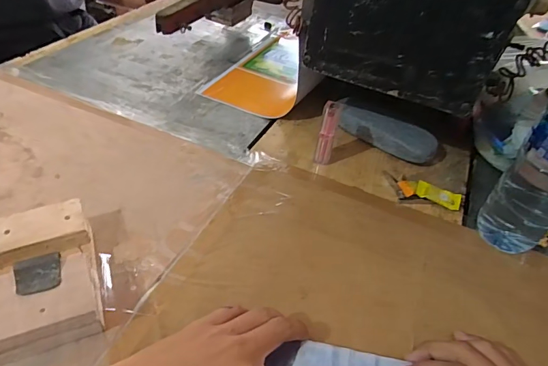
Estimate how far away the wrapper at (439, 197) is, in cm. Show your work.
Edges: (415, 188), (461, 204)
Actual size ≈ 5.8 cm
Apparent size = √((461 − 415)² + (204 − 188)²) = 49 px
Focal length ≈ 400 px
Depth = focal length × actual size / apparent size = 400 × 5.8 / 49 = 47.3 cm
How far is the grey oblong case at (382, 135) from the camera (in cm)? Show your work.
Edges: (339, 116), (437, 153)
Actual size ≈ 14.6 cm
Apparent size = √((437 − 339)² + (153 − 116)²) = 105 px
Depth = focal length × actual size / apparent size = 400 × 14.6 / 105 = 55.6 cm
